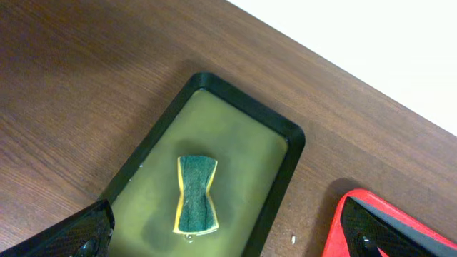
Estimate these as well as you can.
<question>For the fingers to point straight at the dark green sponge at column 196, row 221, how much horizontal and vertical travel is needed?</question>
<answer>left 38 mm / down 146 mm</answer>
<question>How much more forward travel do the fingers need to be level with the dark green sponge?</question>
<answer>126 mm</answer>
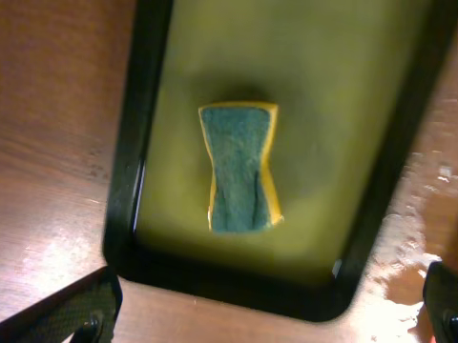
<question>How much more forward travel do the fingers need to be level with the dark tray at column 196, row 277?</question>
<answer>118 mm</answer>
